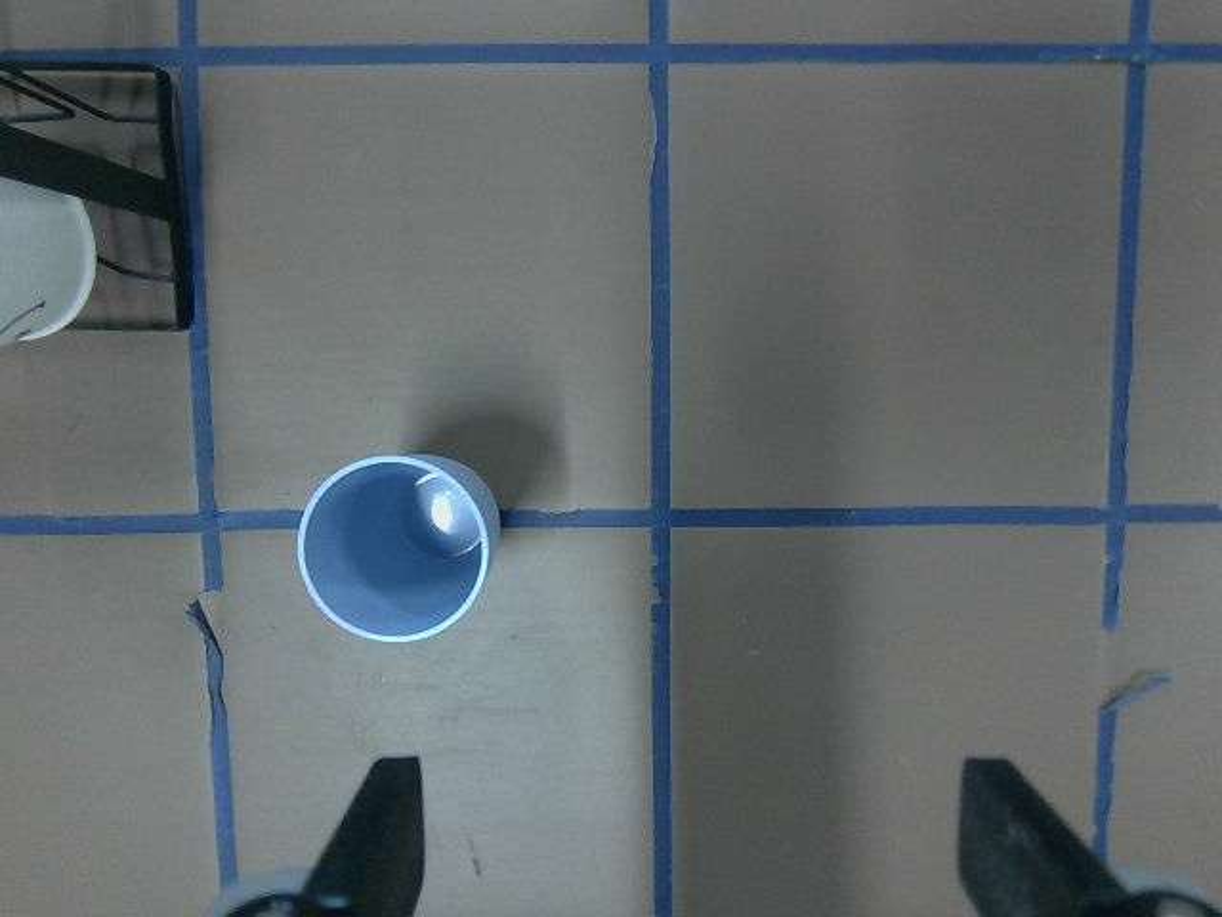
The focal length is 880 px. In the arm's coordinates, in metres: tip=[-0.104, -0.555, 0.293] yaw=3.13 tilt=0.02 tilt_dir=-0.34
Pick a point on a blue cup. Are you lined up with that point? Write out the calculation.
Blue cup: pixel (401, 530)
Spot straight below the gripper: (650, 514)
Gap right in the image ≈ -0.128 m
Gap up in the image ≈ -0.006 m
Image right, in the arm's axes = (cos(yaw), sin(yaw)) = (cos(3.13), sin(3.13)) = (-1.000, 0.012)
Image up, in the arm's axes = (-sin(yaw), cos(yaw)) = (-0.012, -1.000)
Move = gap right × image right + gap up × image up = -0.128 × (-1.000, 0.012) + (-0.006) × (-0.012, -1.000) = (0.128, 0.004) m
New position = tip + move = (-0.104, -0.555) + (0.128, 0.004) = (0.024, -0.551) m
Distance to move = √(0.128² + 0.004²) = 0.128 m
Lined up (within 0.02 m)? 0.128 ≥ 0.02, so no
